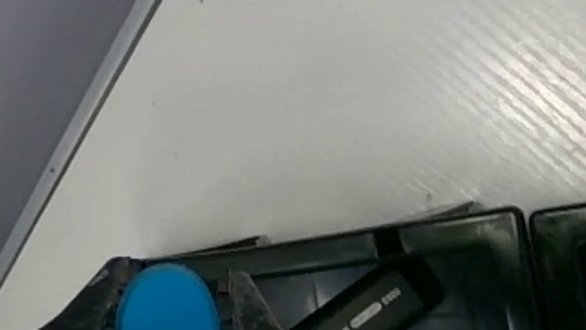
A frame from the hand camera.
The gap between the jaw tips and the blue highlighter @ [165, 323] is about 3.9 centimeters.
